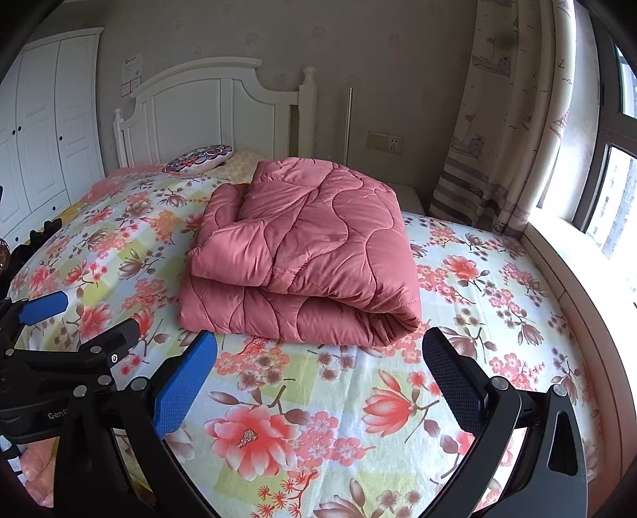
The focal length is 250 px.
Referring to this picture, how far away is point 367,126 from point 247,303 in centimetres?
106.1

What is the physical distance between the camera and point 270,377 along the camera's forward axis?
220 millimetres

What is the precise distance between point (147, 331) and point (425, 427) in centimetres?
33.9

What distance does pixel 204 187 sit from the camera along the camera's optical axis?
57.6cm

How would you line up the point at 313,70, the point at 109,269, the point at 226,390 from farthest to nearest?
1. the point at 313,70
2. the point at 109,269
3. the point at 226,390

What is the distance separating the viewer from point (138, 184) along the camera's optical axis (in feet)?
1.765

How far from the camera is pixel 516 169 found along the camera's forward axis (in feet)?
1.305

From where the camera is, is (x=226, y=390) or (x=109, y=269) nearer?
(x=226, y=390)

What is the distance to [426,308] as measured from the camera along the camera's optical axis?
0.980 ft

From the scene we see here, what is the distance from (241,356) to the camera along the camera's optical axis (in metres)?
0.235

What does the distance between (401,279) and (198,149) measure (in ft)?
4.128

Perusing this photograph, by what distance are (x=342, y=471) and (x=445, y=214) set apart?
0.898 m

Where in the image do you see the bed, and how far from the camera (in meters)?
(497, 319), 0.285 meters

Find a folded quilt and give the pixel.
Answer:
(306,255)

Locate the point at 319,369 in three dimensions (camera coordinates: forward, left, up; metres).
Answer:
(0.229, 0.000, -0.106)

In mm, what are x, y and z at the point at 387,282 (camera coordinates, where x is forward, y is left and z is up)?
(213, -60, -17)

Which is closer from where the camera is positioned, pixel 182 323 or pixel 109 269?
pixel 182 323

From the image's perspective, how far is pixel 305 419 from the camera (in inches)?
7.30

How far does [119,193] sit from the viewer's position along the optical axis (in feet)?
1.640
